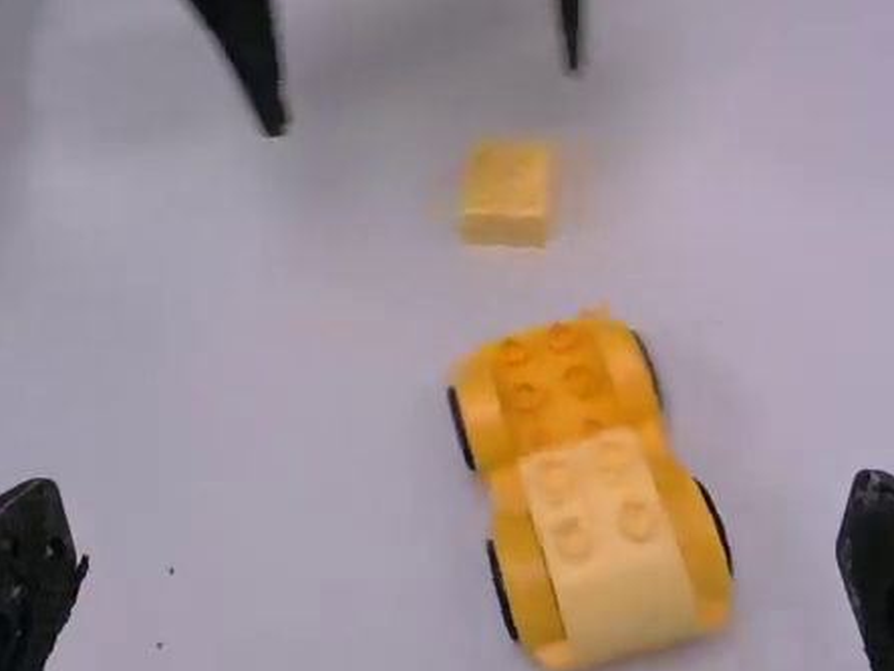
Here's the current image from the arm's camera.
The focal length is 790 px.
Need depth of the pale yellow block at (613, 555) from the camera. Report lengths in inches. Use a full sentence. From where the picture was taken, the pale yellow block at (613, 555) is about 7.5 in away.
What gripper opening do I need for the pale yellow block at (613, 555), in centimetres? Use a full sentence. Width-wise, the pale yellow block at (613, 555) comes in at 3.1 cm.
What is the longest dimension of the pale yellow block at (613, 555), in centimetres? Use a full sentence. The longest visible dimension of the pale yellow block at (613, 555) is 5.1 cm.
